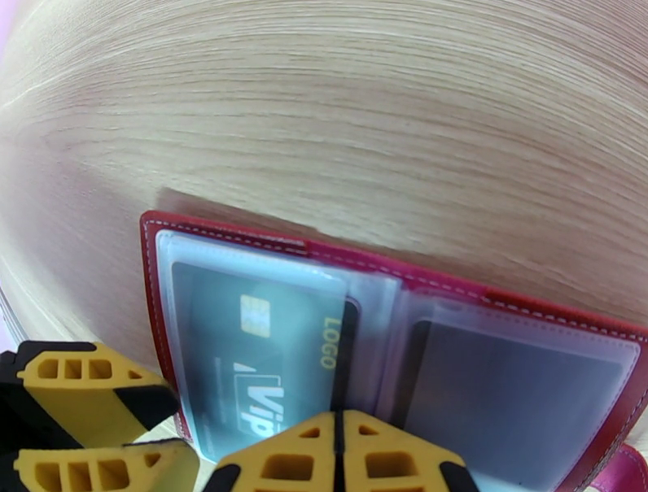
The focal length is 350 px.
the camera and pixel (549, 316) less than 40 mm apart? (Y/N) N
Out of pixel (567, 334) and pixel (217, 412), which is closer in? pixel (567, 334)
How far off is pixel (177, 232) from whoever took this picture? 92 mm
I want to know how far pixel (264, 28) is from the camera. 76 mm
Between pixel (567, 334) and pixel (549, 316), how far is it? 6 mm
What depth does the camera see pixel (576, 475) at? 62 mm
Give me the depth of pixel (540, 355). 61 mm
